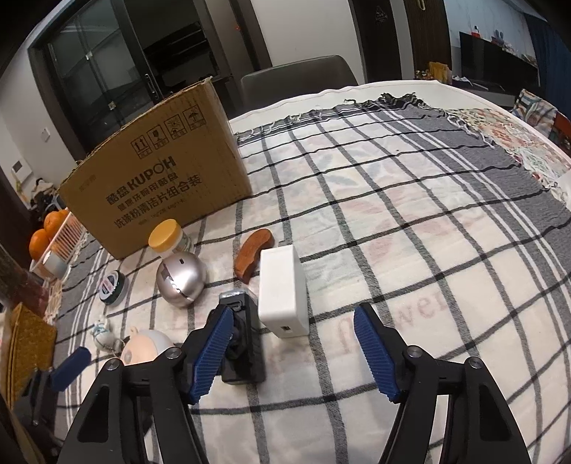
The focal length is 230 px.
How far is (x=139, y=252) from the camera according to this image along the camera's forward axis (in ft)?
0.906

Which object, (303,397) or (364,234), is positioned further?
(364,234)

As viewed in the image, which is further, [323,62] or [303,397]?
[323,62]

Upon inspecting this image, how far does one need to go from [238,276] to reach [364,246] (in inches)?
4.39

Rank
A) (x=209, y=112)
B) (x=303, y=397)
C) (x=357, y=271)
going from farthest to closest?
1. (x=209, y=112)
2. (x=357, y=271)
3. (x=303, y=397)

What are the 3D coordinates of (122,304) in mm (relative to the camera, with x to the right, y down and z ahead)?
(-205, 86, 219)

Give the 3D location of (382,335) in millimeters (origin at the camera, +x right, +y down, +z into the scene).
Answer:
(40, 42, 81)

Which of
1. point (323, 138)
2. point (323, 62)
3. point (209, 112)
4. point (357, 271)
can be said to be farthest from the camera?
point (323, 62)

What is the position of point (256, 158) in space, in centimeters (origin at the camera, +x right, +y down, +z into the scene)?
(-4.8, -11.9, 35.2)

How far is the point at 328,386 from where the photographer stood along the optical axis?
120 mm

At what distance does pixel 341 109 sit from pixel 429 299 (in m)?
0.426

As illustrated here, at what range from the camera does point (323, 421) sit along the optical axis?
104mm

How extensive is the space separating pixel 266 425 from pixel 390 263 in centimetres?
15.4

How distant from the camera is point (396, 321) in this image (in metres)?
0.137

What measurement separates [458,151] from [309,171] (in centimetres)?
22.9

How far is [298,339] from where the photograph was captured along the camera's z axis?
0.488 ft

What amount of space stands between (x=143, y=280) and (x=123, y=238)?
73mm

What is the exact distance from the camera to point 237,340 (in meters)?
0.130

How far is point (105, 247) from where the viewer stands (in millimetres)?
252

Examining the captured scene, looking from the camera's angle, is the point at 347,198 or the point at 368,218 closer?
the point at 368,218

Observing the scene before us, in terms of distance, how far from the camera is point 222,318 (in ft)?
0.328

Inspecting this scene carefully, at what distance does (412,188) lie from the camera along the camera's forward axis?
0.218 meters

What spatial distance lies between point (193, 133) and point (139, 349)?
205 millimetres
